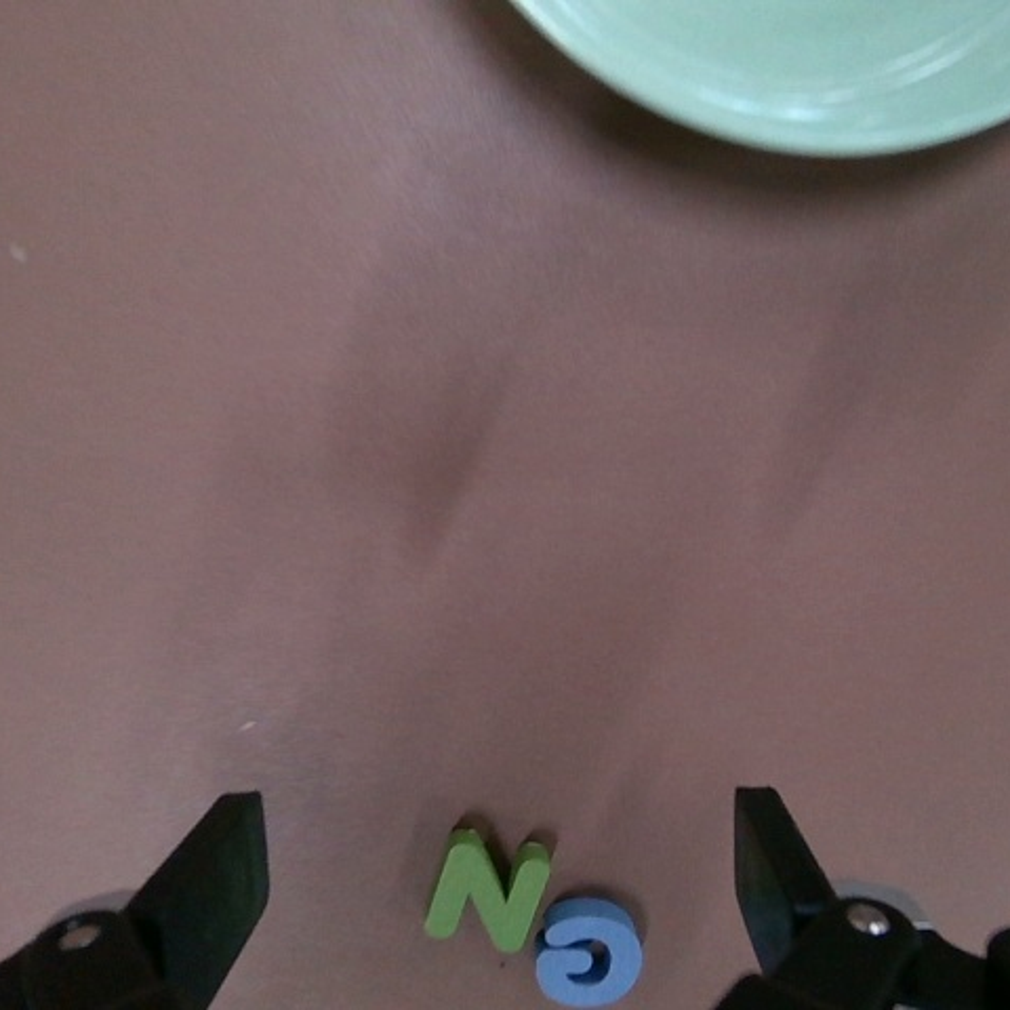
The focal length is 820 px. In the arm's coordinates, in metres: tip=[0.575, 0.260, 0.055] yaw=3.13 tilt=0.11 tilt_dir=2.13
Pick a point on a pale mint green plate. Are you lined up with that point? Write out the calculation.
Pale mint green plate: pixel (840, 78)
Spot straight below the gripper: (499, 681)
Offset right in the picture ≈ 0.082 m
Offset up in the picture ≈ 0.150 m
Picture right, in the arm's axes = (cos(yaw), sin(yaw)) = (cos(3.13), sin(3.13)) = (-1.000, 0.012)
Picture up, in the arm's axes = (-sin(yaw), cos(yaw)) = (-0.012, -1.000)
Move = offset right × picture right + offset up × picture up = 0.082 × (-1.000, 0.012) + 0.150 × (-0.012, -1.000) = (-0.084, -0.149) m
Goal = tip + move = (0.575, 0.260) + (-0.084, -0.149) = (0.491, 0.111) m
Distance to move = √((-0.084)² + (-0.149)²) = 0.171 m
Lined up (within 0.02 m)? 0.171 ≥ 0.02, so no
